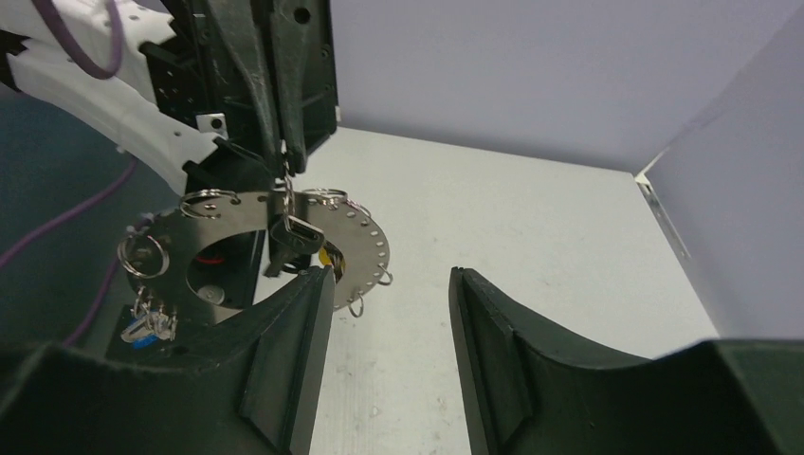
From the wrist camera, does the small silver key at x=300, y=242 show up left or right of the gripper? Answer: left
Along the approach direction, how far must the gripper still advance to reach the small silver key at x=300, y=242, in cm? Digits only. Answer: 3.2
